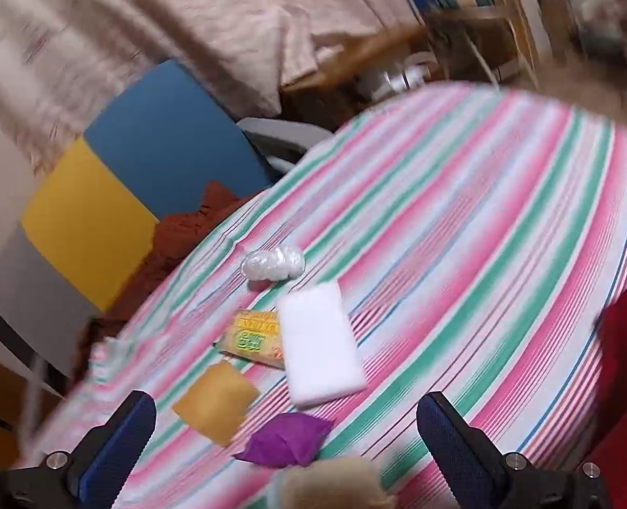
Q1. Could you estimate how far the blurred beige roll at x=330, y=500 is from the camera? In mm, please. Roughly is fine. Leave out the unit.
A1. 131

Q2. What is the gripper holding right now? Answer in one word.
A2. Nothing

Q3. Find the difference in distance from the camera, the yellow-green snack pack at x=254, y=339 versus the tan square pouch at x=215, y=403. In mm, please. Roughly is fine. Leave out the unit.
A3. 43

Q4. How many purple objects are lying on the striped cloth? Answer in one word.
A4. One

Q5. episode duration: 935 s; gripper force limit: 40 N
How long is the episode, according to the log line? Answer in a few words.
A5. 935 s

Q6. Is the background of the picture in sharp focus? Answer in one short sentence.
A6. No, the background looks blurry.

